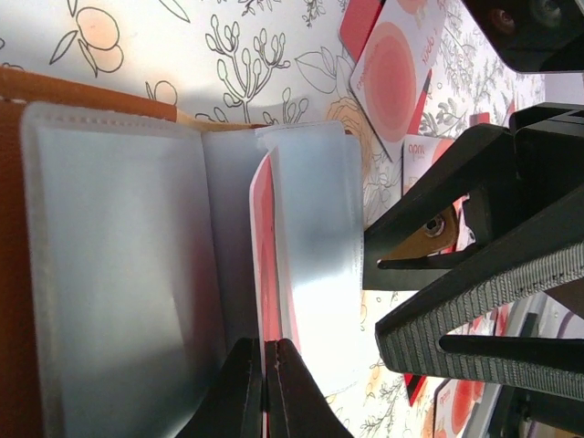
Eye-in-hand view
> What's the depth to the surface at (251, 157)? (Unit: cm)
The surface at (251, 157) sits about 10.4 cm away.
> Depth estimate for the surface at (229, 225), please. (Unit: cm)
I'd estimate 10.4 cm.
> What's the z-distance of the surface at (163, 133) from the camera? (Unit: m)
Its depth is about 0.086 m.
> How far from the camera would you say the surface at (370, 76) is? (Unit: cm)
Approximately 17.5 cm.
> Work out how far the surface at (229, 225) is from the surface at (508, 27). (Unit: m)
~0.106 m
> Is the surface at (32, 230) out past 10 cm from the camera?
No.
